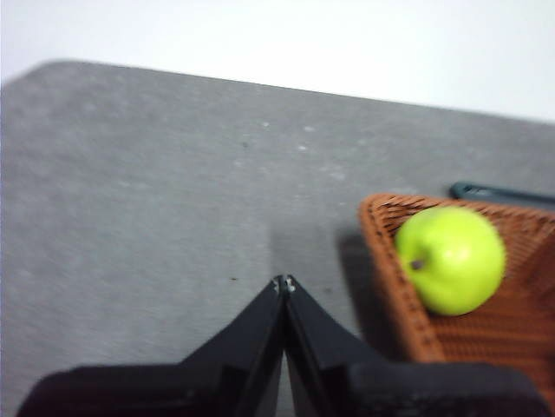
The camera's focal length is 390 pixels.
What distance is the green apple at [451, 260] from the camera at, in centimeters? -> roughly 24.4 cm
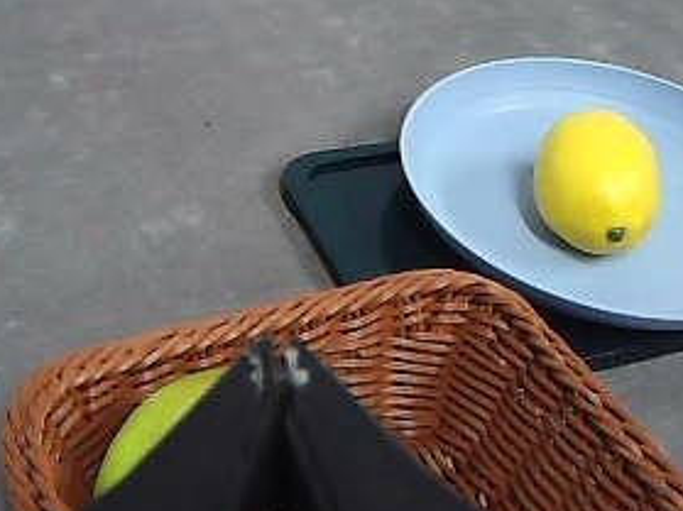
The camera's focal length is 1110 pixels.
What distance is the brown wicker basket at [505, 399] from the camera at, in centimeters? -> roughly 41.8 cm
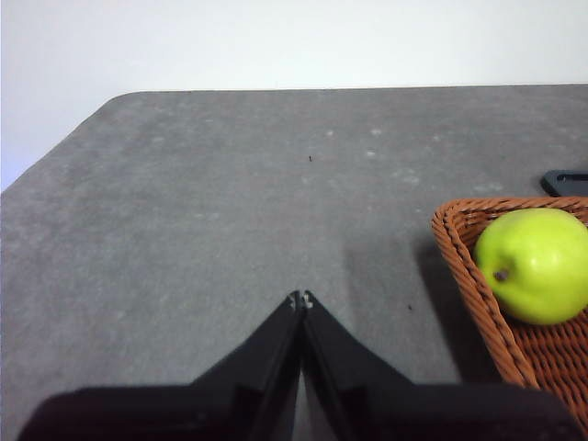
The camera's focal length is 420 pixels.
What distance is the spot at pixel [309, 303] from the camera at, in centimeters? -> roughly 12.1 cm
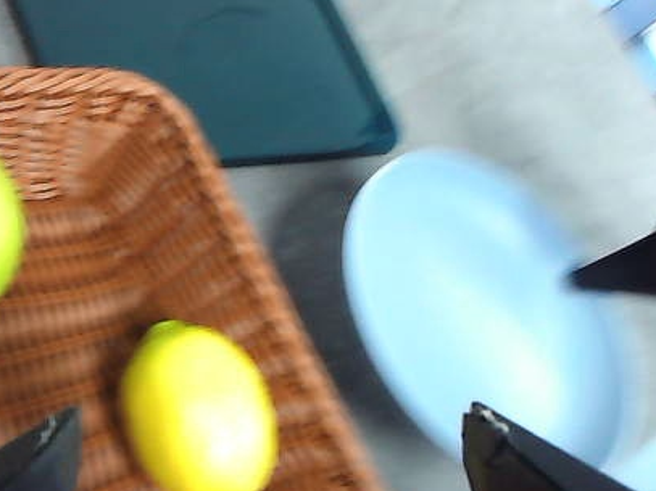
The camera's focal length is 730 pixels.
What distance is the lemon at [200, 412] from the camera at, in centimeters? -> roughly 27.8 cm
